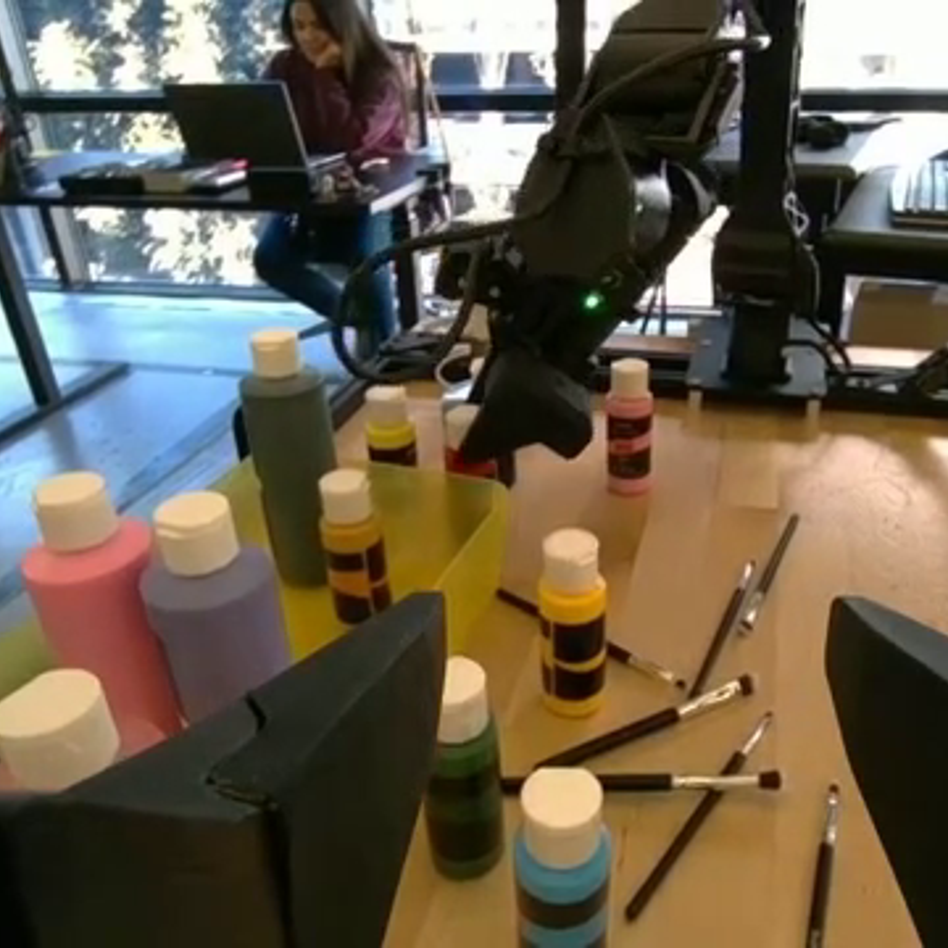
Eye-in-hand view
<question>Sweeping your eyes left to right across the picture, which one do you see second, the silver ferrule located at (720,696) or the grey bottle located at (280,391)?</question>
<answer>the silver ferrule</answer>
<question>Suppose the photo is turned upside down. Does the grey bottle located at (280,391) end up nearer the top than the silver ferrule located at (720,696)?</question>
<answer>no</answer>
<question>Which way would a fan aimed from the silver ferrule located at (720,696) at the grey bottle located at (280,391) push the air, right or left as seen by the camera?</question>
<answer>left</answer>
